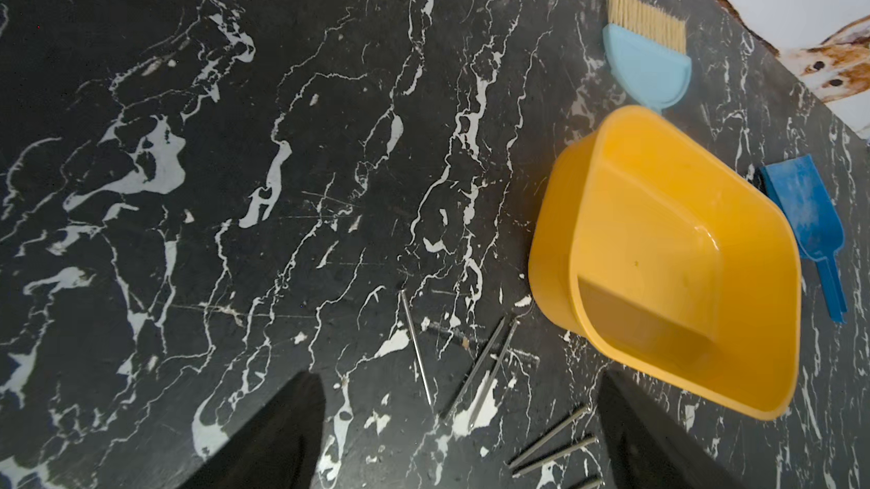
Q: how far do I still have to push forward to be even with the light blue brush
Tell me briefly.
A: The light blue brush is 0.316 m ahead.
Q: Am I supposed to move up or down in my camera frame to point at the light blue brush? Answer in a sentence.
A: Shift up, then it points at the light blue brush.
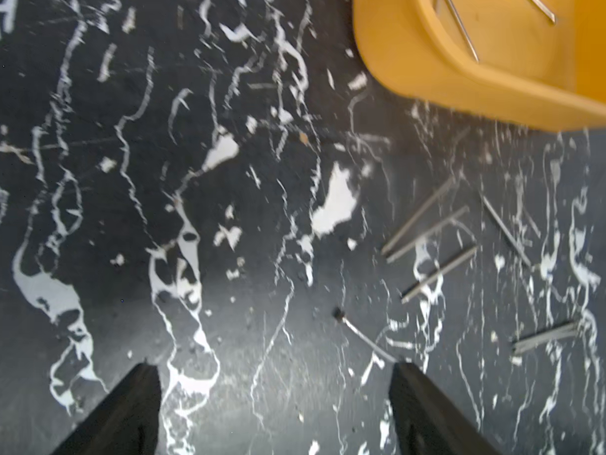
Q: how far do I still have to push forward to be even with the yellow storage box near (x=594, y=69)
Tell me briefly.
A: The yellow storage box is 0.219 m ahead.
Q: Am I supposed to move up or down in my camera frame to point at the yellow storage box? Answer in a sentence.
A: Shift up, then it points at the yellow storage box.
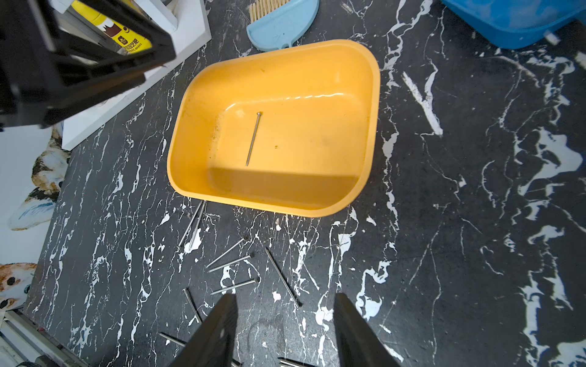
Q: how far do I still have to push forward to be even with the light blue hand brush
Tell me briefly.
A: The light blue hand brush is 0.341 m ahead.
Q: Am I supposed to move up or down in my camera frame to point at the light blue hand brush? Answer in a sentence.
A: Shift up, then it points at the light blue hand brush.
